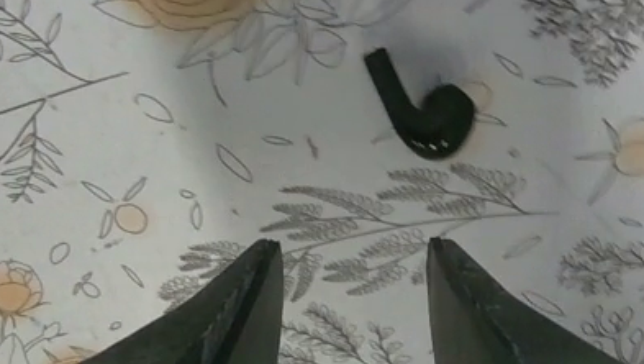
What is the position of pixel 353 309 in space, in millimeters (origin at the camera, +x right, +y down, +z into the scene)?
(9, 36, 201)

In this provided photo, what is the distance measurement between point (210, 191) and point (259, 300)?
79mm

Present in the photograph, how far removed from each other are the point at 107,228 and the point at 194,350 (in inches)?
4.75

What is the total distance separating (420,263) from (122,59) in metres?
0.094

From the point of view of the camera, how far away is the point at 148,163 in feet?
0.625

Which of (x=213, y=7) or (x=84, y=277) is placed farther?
(x=84, y=277)

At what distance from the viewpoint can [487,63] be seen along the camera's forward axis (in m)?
0.167

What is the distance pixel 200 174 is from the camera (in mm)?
190

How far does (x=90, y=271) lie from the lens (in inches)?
8.14

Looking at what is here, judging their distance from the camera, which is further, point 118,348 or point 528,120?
point 528,120

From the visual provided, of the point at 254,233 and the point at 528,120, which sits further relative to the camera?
the point at 254,233

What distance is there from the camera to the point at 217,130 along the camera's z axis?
18.4cm

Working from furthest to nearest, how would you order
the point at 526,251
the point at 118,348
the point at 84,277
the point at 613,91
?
1. the point at 84,277
2. the point at 526,251
3. the point at 613,91
4. the point at 118,348

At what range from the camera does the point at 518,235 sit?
0.607 ft

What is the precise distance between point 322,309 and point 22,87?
10.0cm

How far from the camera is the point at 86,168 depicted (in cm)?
19.3

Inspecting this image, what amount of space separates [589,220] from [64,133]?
139mm

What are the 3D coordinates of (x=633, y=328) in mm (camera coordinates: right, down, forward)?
(86, 41, 192)

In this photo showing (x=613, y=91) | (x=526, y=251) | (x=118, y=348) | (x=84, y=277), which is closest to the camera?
(x=118, y=348)

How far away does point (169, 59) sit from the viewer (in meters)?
0.178

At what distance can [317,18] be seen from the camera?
16.9 centimetres

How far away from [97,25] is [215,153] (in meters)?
0.043

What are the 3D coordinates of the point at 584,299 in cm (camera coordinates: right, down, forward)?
(7.2, 3.2, 19.0)
